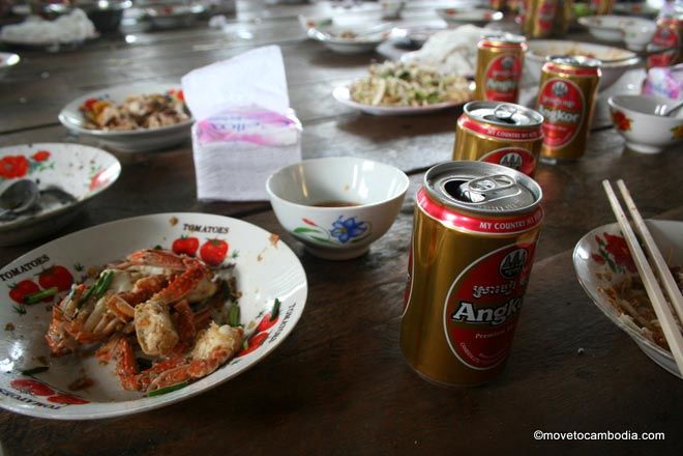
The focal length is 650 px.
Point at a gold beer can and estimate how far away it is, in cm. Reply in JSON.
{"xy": [469, 269], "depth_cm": 34.3}
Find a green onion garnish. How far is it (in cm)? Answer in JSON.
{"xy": [167, 389], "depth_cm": 35.4}
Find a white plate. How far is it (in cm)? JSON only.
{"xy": [602, 269], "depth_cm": 43.1}
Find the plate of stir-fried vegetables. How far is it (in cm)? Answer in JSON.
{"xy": [405, 90], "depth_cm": 82.3}
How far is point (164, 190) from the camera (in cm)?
61.4
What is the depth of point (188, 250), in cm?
48.3
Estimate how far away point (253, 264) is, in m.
0.459
